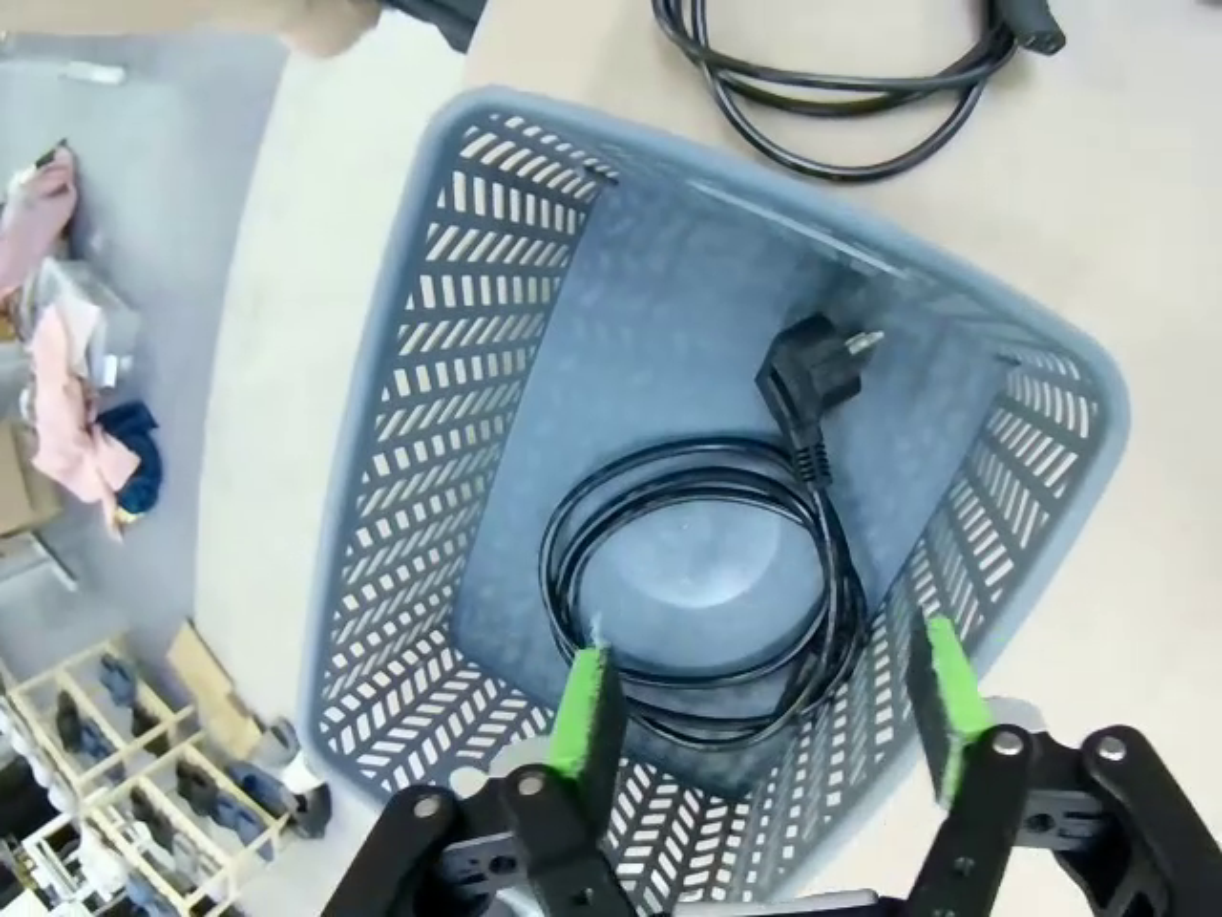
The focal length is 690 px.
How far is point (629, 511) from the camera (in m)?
0.334
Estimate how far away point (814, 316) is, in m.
0.278
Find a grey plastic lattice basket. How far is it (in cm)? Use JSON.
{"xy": [608, 262], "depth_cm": 31.1}
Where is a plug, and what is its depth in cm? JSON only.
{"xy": [812, 367], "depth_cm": 25.7}
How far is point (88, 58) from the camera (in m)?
1.745
